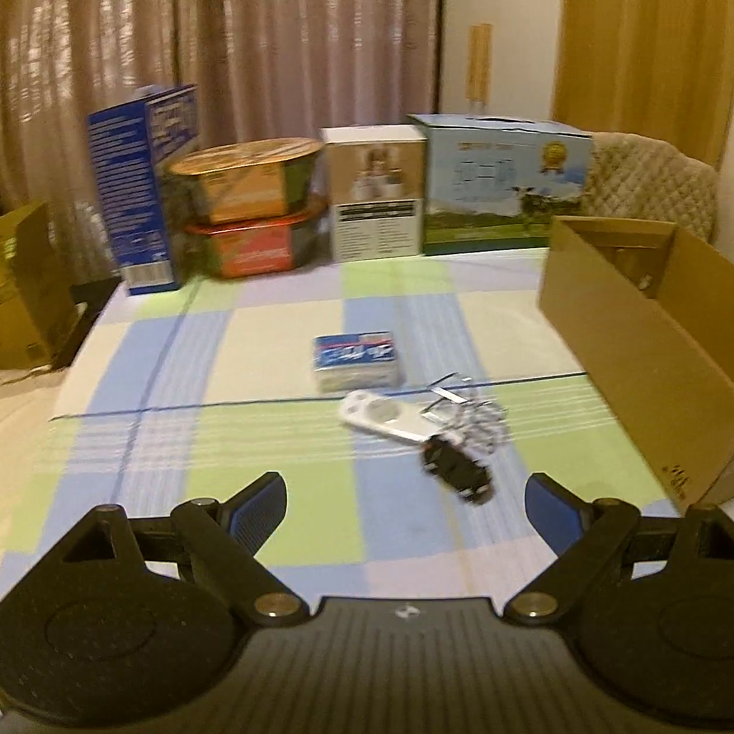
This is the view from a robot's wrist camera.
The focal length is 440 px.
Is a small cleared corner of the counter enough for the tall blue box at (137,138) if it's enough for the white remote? no
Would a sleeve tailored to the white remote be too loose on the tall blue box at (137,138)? no
